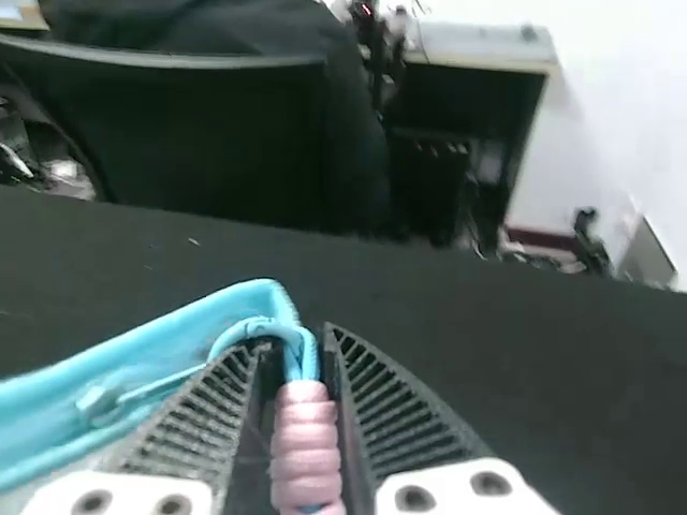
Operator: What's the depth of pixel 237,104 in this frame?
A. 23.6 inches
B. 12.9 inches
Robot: A. 23.6 inches
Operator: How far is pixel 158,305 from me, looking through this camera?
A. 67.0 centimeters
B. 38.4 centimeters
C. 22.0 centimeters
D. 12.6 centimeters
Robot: B. 38.4 centimeters
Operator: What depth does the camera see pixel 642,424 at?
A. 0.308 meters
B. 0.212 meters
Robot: A. 0.308 meters
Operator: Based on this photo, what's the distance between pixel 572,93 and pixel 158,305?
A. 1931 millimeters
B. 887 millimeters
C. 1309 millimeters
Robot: C. 1309 millimeters
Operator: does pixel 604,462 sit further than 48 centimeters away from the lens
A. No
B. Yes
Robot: A. No
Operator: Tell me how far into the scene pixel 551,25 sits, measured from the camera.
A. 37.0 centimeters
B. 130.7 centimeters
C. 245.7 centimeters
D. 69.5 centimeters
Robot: B. 130.7 centimeters
